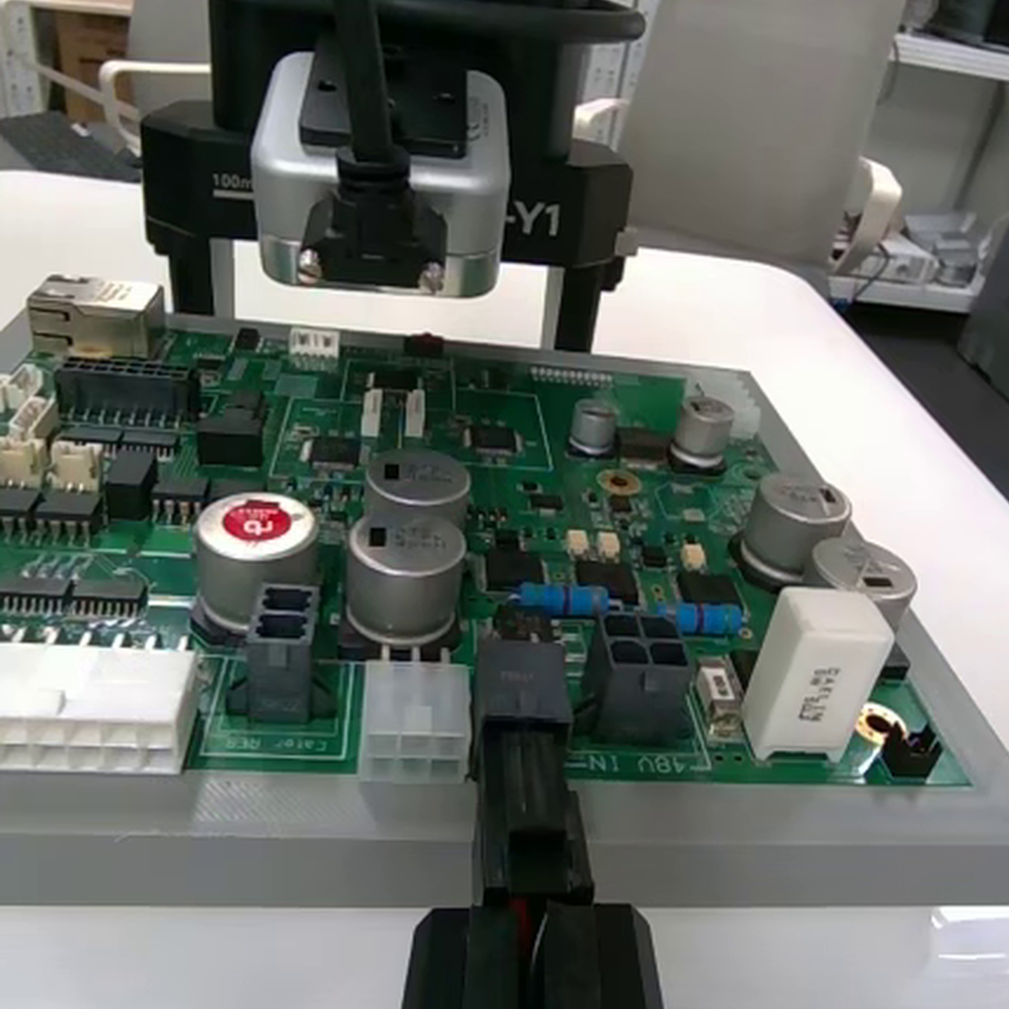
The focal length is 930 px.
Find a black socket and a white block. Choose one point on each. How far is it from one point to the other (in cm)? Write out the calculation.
Black socket: pixel (522, 676), depth ≈ 12.2 cm
White block: pixel (810, 667), depth ≈ 12.3 cm
Difference across the image ≈ 3.9 cm
Depth difference = 12.3 − 12.2 = 0.1 cm
Distance = √(difference across the image² + depth difference²) = √(3.9² + 0.1²) = 3.9 cm
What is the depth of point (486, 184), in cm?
14.7
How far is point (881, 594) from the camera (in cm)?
14.4
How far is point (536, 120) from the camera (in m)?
0.204
